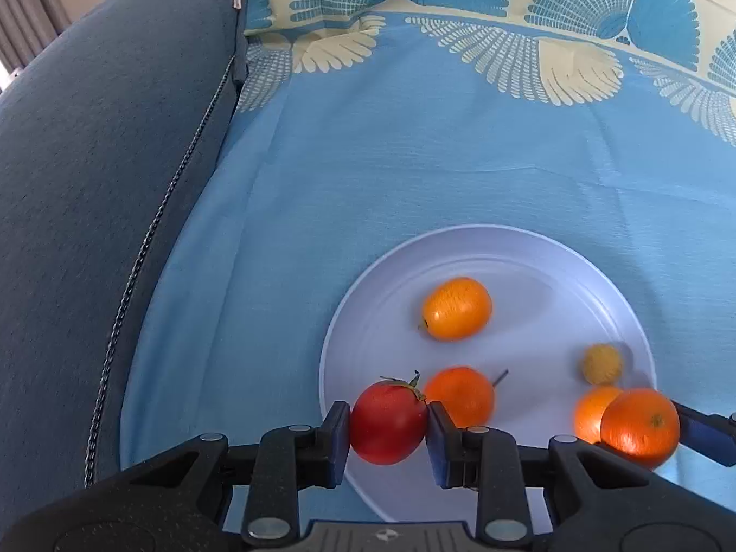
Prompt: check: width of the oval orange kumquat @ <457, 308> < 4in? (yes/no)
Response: yes

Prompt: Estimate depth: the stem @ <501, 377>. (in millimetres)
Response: The depth is 225mm.

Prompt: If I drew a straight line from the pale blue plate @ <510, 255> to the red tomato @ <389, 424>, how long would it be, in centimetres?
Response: Close to 16.2cm.

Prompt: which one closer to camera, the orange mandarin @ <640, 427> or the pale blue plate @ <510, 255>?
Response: The orange mandarin is nearer.

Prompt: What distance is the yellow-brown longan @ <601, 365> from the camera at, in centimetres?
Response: About 21.1cm from the camera.

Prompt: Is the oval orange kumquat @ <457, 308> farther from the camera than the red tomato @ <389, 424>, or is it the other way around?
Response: the oval orange kumquat

